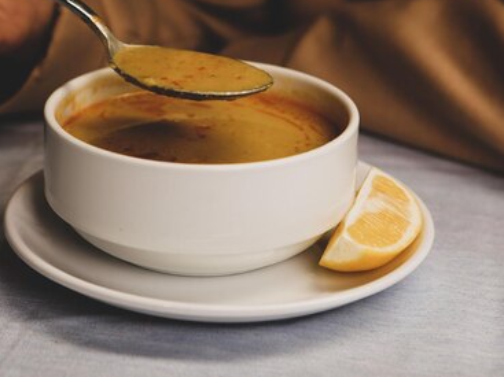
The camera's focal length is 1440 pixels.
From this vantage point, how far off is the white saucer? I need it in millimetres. Estimated at 500 millimetres.
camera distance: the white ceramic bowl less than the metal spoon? yes
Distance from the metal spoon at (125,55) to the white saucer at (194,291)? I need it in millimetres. It comes to 119 millimetres.
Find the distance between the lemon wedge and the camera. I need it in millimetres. Around 521 millimetres.
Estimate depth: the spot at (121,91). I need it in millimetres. About 590 millimetres from the camera.
